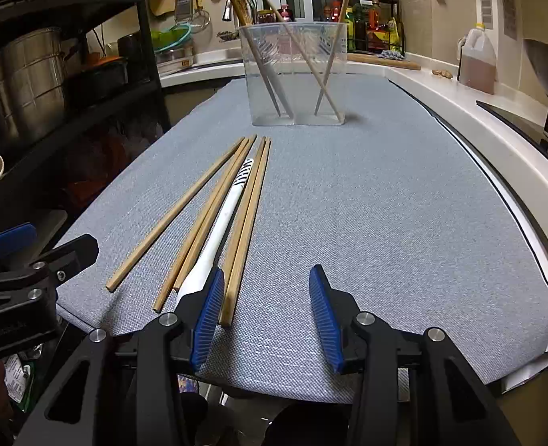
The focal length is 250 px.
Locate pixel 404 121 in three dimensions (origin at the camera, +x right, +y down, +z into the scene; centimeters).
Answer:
(21.9, -16.5, 34.1)

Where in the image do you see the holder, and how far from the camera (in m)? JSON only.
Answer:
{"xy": [293, 73], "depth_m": 0.294}

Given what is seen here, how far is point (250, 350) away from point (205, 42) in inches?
59.68

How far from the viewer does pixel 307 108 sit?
32.7 centimetres

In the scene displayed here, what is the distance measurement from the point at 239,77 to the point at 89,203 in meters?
0.639

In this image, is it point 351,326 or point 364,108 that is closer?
point 351,326

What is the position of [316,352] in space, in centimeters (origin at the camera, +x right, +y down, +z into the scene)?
(2.2, 6.7, 11.3)

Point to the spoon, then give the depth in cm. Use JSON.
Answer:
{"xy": [214, 244], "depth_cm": 16.4}

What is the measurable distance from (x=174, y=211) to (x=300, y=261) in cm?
11.8

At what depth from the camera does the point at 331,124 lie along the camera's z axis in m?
0.336

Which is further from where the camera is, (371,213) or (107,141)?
(107,141)

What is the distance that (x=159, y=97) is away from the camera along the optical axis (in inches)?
30.38

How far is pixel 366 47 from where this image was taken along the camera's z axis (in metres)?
0.892

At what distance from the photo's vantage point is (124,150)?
742mm

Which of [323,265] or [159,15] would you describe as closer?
[323,265]

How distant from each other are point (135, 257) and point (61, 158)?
68.5cm

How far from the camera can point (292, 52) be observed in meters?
0.271

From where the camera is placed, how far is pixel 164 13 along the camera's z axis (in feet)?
3.087

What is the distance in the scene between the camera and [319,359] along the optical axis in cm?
11.0
